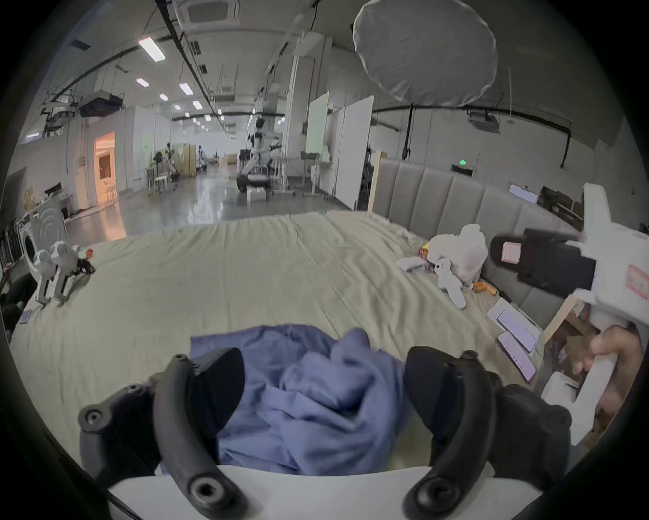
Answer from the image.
Which has the larger depth value, the point at (309, 145) or the point at (280, 99)? Answer: the point at (280, 99)
please estimate depth for the point at (346, 170)
Round it. Answer: around 2.9 m
camera to the point at (221, 220) distance pls
Round it. Answer: around 2.3 m
how far away is the point at (339, 124) from the camera in this shot
Round it. Answer: around 2.9 m
Which object, the point at (195, 187) or the point at (159, 203), has more distance to the camera? Answer: the point at (195, 187)
